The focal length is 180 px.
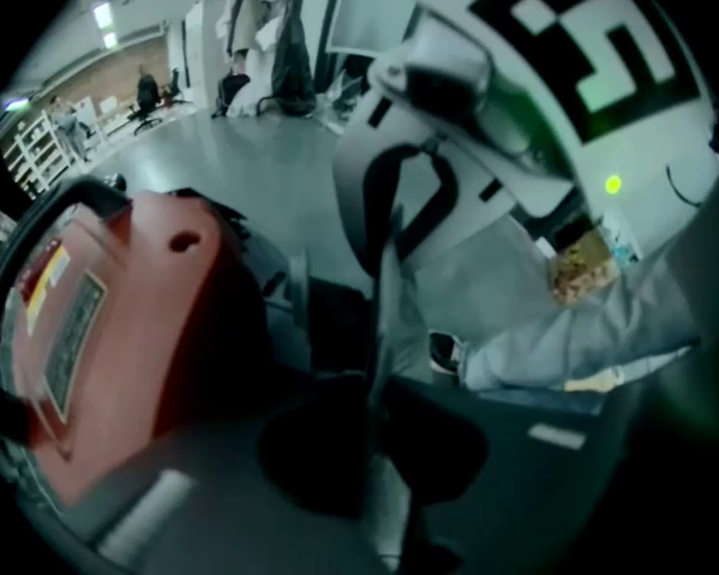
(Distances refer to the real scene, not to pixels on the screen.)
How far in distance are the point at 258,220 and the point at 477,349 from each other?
86.1 cm

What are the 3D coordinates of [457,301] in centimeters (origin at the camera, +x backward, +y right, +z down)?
(-62.4, 36.7, 5.4)

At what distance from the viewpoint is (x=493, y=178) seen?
6.6cm

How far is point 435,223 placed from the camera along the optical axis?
0.323ft

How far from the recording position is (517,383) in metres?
0.335

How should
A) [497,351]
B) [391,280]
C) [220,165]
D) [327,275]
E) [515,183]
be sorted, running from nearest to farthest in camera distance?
[515,183] < [391,280] < [497,351] < [327,275] < [220,165]

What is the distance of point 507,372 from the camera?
0.353 meters

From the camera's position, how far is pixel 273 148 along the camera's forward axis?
0.891m

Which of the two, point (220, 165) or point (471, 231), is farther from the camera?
point (220, 165)

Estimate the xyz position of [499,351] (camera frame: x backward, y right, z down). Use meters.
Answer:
(-0.378, 0.357, 0.163)

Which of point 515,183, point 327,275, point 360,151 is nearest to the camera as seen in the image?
point 515,183

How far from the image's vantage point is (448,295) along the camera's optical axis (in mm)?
624

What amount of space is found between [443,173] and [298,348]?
0.119 metres

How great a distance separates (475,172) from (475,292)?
2.437ft

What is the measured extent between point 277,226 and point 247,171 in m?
0.479

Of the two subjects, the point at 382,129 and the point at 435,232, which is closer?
the point at 382,129

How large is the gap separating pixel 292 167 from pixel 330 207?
38.2 centimetres

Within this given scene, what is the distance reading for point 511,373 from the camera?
0.343 meters

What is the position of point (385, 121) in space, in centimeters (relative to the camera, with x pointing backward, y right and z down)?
(-6.6, 1.2, -7.7)

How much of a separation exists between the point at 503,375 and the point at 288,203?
0.943m

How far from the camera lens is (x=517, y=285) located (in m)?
0.780

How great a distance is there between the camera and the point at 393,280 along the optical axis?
109 millimetres

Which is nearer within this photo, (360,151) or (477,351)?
(360,151)
